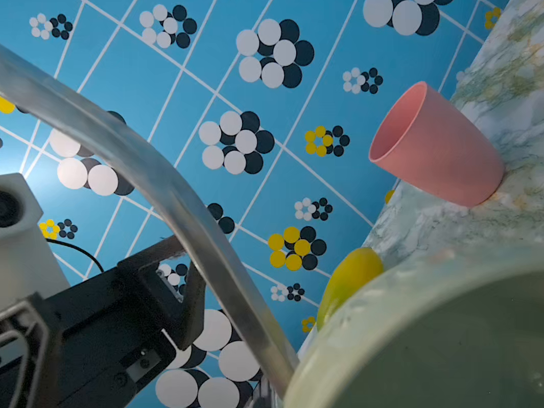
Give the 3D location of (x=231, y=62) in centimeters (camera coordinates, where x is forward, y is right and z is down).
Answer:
(55.0, -6.3, -20.7)

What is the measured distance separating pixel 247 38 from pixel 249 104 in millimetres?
91

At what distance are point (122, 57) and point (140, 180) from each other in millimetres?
511

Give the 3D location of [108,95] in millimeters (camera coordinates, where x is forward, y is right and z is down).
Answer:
(551, -259, -160)

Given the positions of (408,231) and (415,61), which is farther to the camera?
(415,61)

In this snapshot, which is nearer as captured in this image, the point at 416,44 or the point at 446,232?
the point at 446,232

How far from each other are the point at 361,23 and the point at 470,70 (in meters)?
0.173

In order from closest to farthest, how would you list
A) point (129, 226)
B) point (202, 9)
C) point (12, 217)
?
point (12, 217), point (202, 9), point (129, 226)

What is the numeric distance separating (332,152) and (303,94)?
0.328 ft

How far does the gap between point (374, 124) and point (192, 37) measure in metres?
0.317

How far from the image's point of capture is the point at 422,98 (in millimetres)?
324

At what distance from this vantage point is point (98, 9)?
0.529m

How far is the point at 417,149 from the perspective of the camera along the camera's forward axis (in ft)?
0.988

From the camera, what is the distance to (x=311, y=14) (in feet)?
1.780

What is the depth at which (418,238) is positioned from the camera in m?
0.388

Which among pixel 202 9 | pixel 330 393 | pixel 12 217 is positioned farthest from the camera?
pixel 202 9

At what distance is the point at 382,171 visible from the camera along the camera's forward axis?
58.3 cm

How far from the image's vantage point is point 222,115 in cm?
56.3

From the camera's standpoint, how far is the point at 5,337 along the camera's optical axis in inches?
5.11

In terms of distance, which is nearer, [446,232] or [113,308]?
[113,308]

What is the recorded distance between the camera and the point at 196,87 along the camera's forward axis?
0.555m

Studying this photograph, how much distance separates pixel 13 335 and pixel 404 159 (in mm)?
293

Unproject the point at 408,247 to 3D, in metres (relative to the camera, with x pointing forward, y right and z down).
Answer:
(0.396, 0.159, 0.048)
